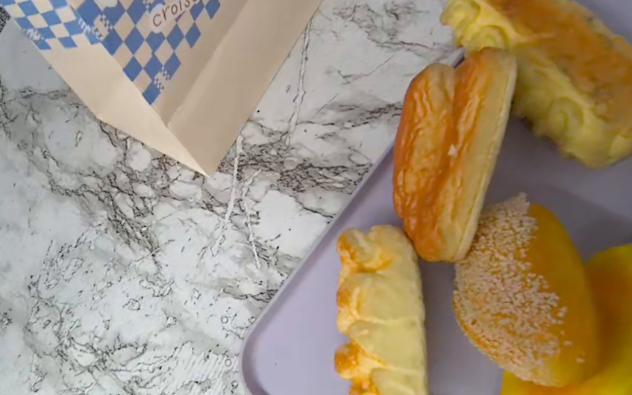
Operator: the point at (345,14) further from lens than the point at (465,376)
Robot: yes
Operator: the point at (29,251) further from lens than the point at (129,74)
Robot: yes
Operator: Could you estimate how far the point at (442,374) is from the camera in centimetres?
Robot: 32.9 cm
